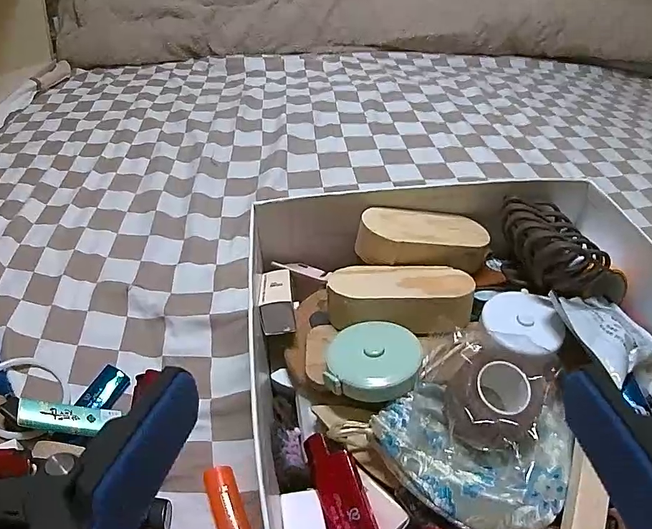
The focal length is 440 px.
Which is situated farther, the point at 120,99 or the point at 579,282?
the point at 120,99

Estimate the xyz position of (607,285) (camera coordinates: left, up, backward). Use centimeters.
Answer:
(-19.2, -1.6, -25.8)

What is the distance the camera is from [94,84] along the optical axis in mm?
740

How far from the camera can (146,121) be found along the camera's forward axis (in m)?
0.620

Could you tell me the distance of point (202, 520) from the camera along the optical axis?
0.229 metres

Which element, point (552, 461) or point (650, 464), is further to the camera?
point (552, 461)

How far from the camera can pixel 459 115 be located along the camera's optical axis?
0.638 metres

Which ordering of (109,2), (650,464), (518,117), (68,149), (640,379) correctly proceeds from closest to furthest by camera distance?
(650,464) < (640,379) < (68,149) < (518,117) < (109,2)

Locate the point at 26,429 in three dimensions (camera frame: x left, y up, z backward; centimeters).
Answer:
(20.7, -11.2, -23.4)

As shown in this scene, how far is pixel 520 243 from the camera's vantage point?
0.267m

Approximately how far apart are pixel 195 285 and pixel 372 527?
10.62 inches

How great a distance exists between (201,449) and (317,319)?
0.388 ft

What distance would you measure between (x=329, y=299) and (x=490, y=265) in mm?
128

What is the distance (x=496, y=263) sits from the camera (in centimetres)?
30.4

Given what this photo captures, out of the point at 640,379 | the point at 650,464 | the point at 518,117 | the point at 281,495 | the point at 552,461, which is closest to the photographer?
the point at 650,464

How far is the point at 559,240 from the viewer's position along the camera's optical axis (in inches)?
9.33

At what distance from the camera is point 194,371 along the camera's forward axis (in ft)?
1.030

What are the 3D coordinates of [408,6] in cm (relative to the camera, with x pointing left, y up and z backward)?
(-17.1, 57.7, -85.3)

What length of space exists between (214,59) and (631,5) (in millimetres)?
1090

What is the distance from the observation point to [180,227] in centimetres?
44.6

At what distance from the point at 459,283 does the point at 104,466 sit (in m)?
0.217

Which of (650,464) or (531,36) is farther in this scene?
(531,36)

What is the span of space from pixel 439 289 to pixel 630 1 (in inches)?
47.72
